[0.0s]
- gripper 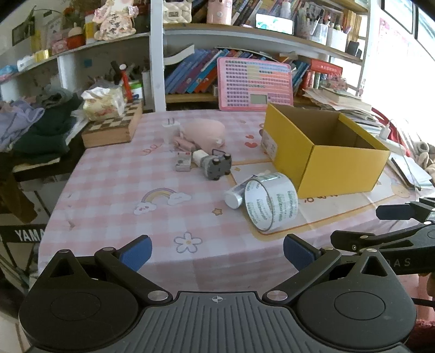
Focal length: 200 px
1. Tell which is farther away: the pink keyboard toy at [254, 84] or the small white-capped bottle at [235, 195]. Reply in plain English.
The pink keyboard toy lies farther out.
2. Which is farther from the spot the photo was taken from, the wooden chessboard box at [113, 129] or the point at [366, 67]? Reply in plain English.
the point at [366, 67]
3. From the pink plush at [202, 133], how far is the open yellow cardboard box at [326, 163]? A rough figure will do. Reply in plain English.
It comes to 0.27 m.
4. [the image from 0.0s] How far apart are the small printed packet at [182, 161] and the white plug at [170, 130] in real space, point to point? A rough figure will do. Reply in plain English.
Roughly 0.12 m in a straight line.
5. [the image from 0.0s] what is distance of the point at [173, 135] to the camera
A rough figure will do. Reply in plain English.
0.49 m or so.
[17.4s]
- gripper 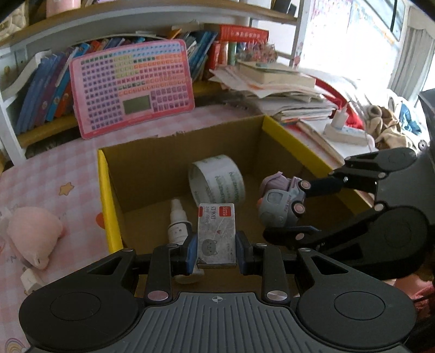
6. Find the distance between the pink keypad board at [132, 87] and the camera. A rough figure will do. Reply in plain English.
That's 0.43 m.
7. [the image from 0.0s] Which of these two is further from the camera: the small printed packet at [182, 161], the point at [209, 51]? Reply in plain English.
Farther: the point at [209, 51]
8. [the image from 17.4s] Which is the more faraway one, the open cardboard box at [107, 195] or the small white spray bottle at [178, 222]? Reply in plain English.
It would be the small white spray bottle.
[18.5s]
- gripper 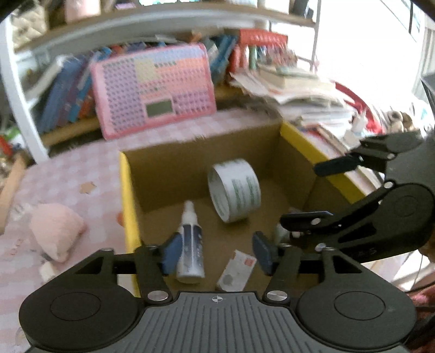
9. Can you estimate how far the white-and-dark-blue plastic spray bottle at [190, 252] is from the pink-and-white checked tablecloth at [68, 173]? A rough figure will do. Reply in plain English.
Looks like 0.36 m.
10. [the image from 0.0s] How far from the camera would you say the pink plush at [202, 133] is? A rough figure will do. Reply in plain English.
Looks like 0.44 m.
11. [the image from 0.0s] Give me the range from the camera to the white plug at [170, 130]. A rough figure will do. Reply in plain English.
Estimated at 0.48 m.
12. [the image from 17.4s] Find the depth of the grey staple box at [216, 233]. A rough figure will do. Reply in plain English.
Estimated at 0.15 m.
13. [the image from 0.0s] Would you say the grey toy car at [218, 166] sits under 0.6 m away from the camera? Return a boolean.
True
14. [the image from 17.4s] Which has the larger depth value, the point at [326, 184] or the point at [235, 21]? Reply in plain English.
The point at [235, 21] is deeper.
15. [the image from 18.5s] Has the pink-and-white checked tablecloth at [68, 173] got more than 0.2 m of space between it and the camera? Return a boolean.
True
